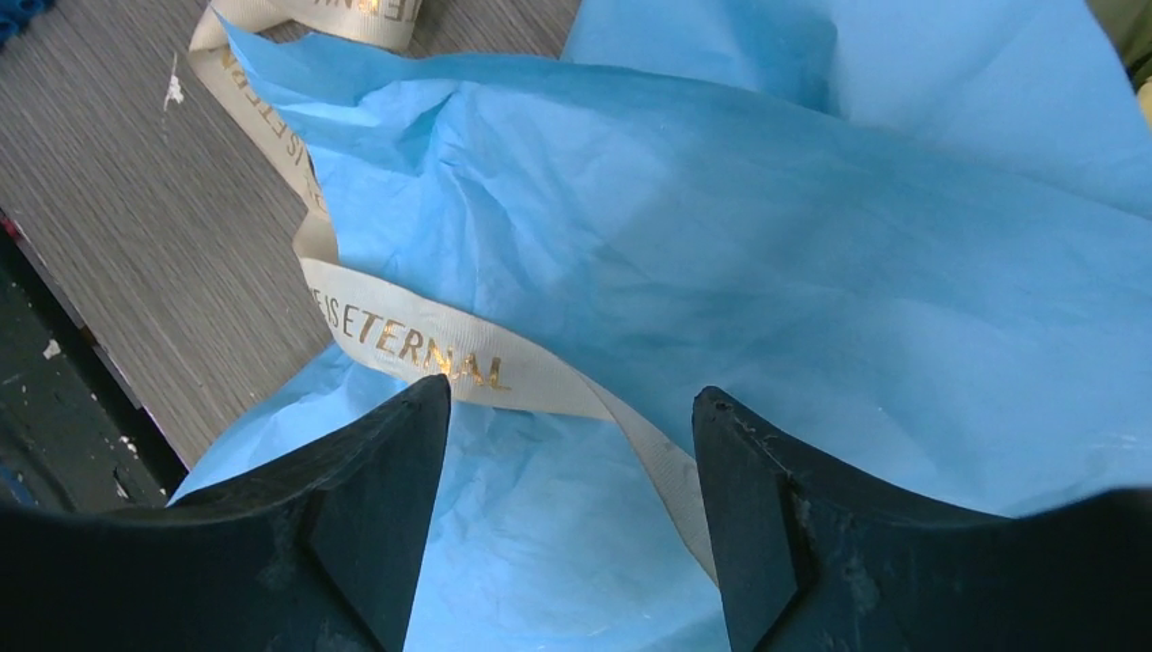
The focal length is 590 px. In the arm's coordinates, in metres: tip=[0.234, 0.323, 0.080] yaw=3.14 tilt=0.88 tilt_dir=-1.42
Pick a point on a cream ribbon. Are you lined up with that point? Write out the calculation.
Cream ribbon: at (553, 390)
Where the gripper would land if it went straight down: (571, 392)
Offset right in the image ≈ -0.005 m
Offset up in the image ≈ 0.000 m
Image right, in the arm's axes = (cos(yaw), sin(yaw)) = (cos(3.14), sin(3.14)) = (-1.000, 0.002)
Image up, in the arm's axes = (-sin(yaw), cos(yaw)) = (-0.002, -1.000)
Move = offset right × image right + offset up × image up = -0.005 × (-1.000, 0.002) + 0.000 × (-0.002, -1.000) = (0.005, 0.000) m
Goal = tip + move = (0.234, 0.323) + (0.005, 0.000) = (0.239, 0.323) m
Distance to move = √(0.005² + 0.000²) = 0.005 m
Lined up (within 0.02 m)? 0.005 < 0.02, so yes
